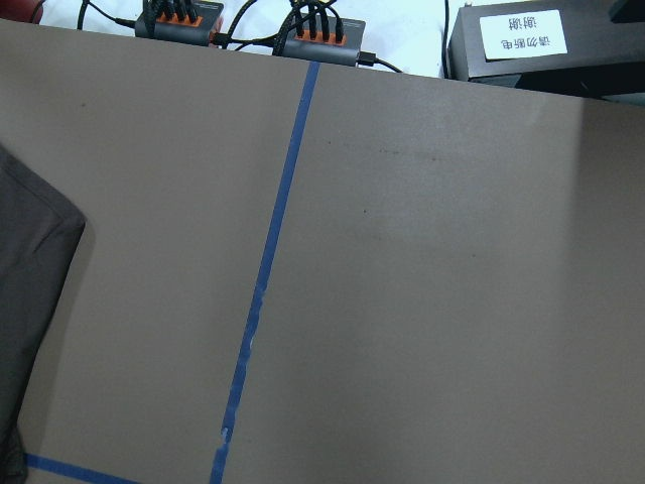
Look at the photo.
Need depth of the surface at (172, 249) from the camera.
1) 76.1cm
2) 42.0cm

2

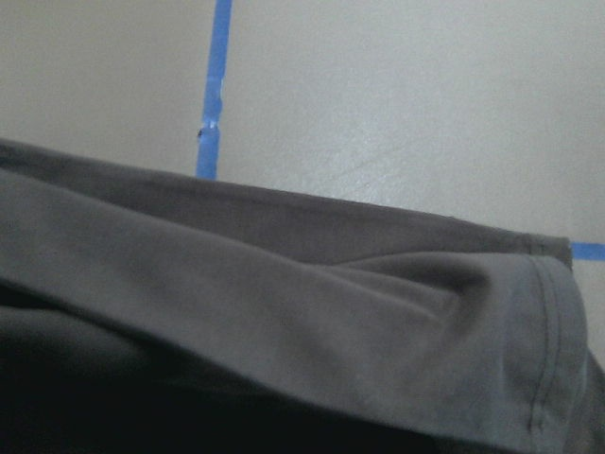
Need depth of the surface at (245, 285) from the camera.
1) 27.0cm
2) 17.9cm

2

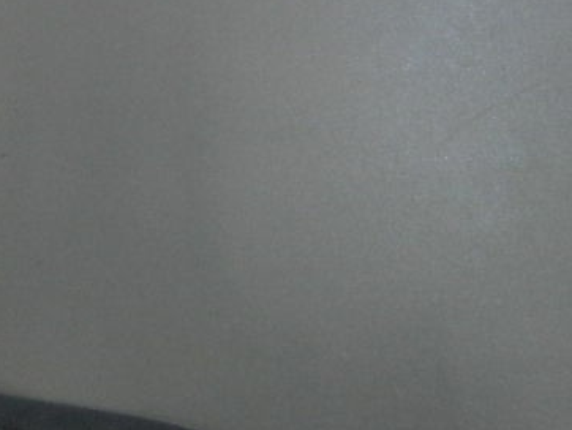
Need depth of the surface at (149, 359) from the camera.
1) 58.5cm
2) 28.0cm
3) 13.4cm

2

